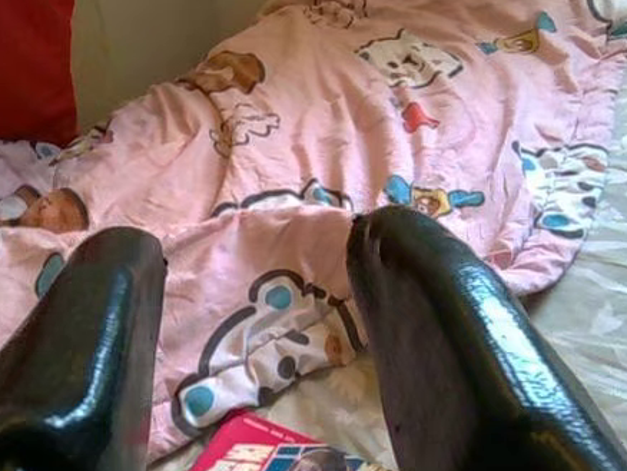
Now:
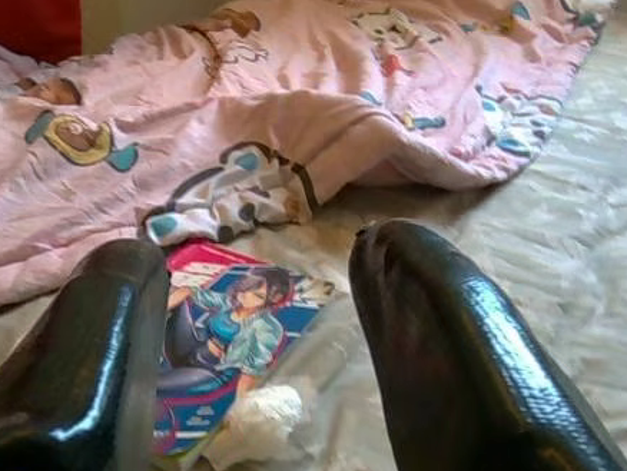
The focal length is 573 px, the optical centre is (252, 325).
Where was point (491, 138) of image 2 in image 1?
[538, 215]
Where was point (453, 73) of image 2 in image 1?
[481, 118]
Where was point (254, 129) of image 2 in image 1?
[282, 255]
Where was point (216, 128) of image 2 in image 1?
[241, 254]
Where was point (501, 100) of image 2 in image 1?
[540, 154]
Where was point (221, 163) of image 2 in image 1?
[251, 302]
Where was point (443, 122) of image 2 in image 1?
[482, 199]
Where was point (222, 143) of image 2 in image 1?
[249, 274]
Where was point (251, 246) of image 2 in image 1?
[295, 407]
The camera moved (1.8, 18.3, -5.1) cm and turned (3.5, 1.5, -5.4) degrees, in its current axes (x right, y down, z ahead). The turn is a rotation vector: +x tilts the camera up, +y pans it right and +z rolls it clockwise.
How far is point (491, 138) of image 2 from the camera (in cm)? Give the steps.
In image 1: (538, 215)
Lens distortion: small
Without the rotation = (538, 215) rotated by (-3.5, -1.5, 5.4) degrees = (524, 278)
Disparity in y = 278 - 138 = 140 px
Pixels from centre = 278 - 325 = -47 px
Depth = (focal length · move down - pixels from centre · move ahead) / disparity = (573 · 18.3 - (-47) · (-5.1)) / 140 = (10485.9 - 239.7) / 140 = 10246.2 / 140 = 73.2 cm
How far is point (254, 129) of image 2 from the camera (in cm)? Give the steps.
In image 1: (282, 255)
Lens distortion: small
Without the rotation = (282, 255) rotated by (-3.5, -1.5, 5.4) degrees = (272, 293)
Disparity in y = 293 - 129 = 164 px
Pixels from centre = 293 - 325 = -32 px
Depth = (focal length · move down - pixels from centre · move ahead) / disparity = (573 · 18.3 - (-32) · (-5.1)) / 164 = (10485.9 - 163.2) / 164 = 10322.7 / 164 = 62.9 cm
